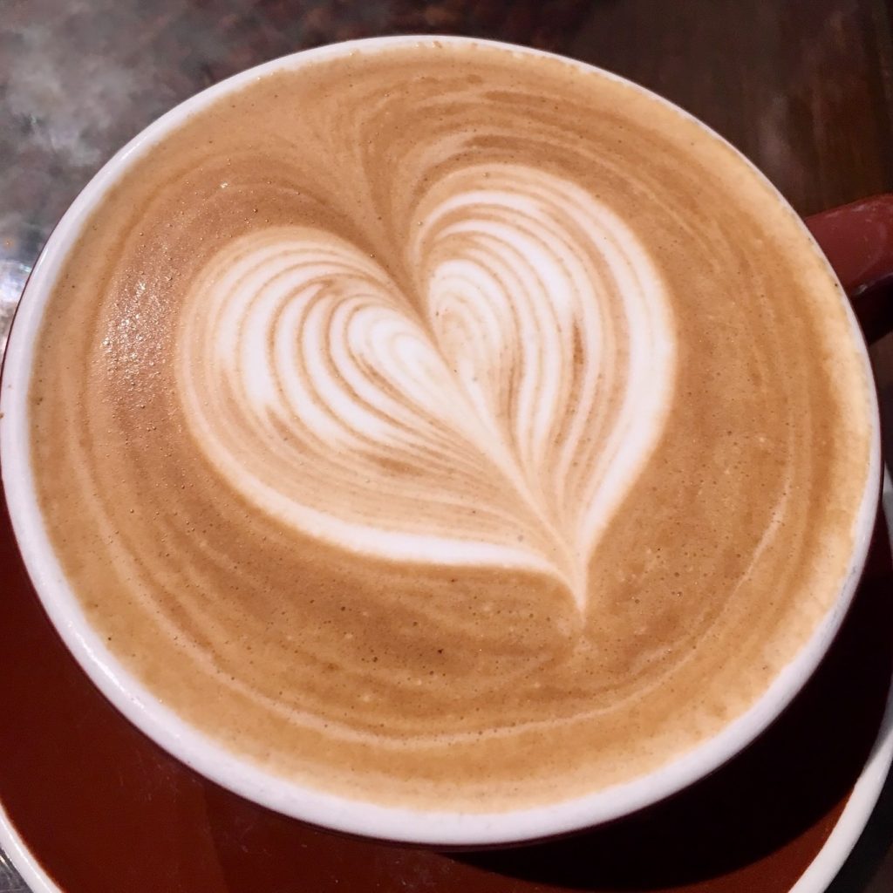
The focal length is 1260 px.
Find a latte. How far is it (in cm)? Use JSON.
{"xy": [448, 430], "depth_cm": 13.8}
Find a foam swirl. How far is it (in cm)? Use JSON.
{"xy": [438, 375], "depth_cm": 14.2}
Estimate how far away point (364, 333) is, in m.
0.143
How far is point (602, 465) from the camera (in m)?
0.136
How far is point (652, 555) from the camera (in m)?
0.131
